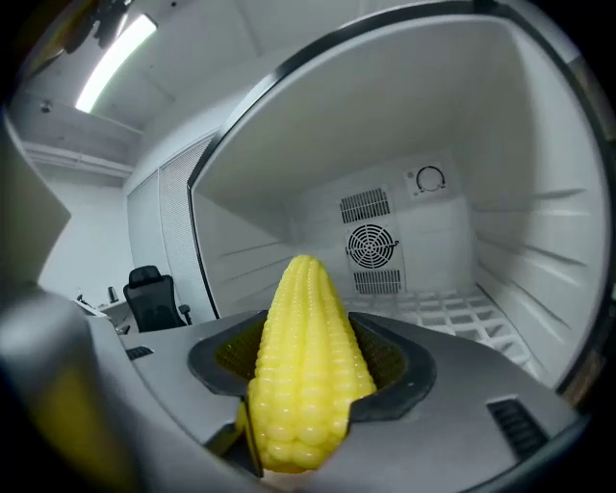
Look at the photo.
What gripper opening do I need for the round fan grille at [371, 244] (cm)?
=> Roughly 7.5 cm.
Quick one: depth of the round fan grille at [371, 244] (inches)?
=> About 9.3 in from the camera.
